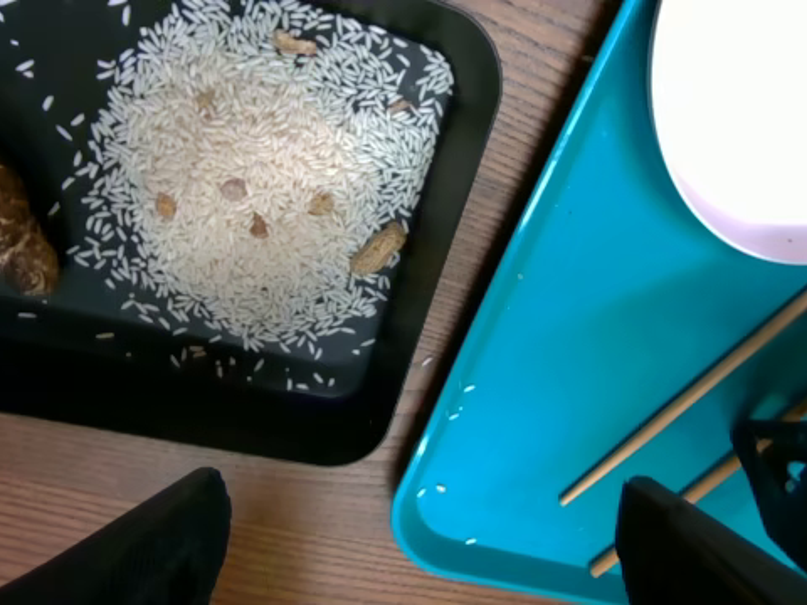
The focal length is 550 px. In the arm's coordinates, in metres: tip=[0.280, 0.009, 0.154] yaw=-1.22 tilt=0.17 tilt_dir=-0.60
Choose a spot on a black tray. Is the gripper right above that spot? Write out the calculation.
Black tray: at (14, 367)
Where the gripper would land: (373, 256)
Gap right in the picture: about -0.154 m
Gap up in the picture: about -0.044 m
Picture right, in the arm's axes = (cos(yaw), sin(yaw)) = (cos(-1.22), sin(-1.22)) = (0.344, -0.939)
Picture up, in the arm's axes = (-sin(yaw), cos(yaw)) = (0.939, 0.344)
Move = gap right * picture right + gap up * picture up = -0.154 * (0.344, -0.939) + (-0.044) * (0.939, 0.344) = (-0.094, 0.129) m
Target = tip + move = (0.280, 0.009) + (-0.094, 0.129) = (0.186, 0.138) m
Distance to move = sqrt((-0.094)^2 + 0.129^2) = 0.160 m
Lined up (within 0.02 m)? 0.160 >= 0.02, so no
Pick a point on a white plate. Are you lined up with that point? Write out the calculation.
White plate: at (806, 89)
Where the gripper would land: (373, 256)
Gap right in the picture: about 0.193 m
Gap up in the picture: about 0.073 m
Picture right, in the arm's axes = (cos(yaw), sin(yaw)) = (cos(-1.22), sin(-1.22)) = (0.344, -0.939)
Picture up, in the arm's axes = (-sin(yaw), cos(yaw)) = (0.939, 0.344)
Move = gap right * picture right + gap up * picture up = 0.193 * (0.344, -0.939) + 0.073 * (0.939, 0.344) = (0.135, -0.156) m
Target = tip + move = (0.280, 0.009) + (0.135, -0.156) = (0.415, -0.147) m
Distance to move = sqrt(0.135^2 + (-0.156)^2) = 0.206 m
Lined up (within 0.02 m)? 0.206 >= 0.02, so no
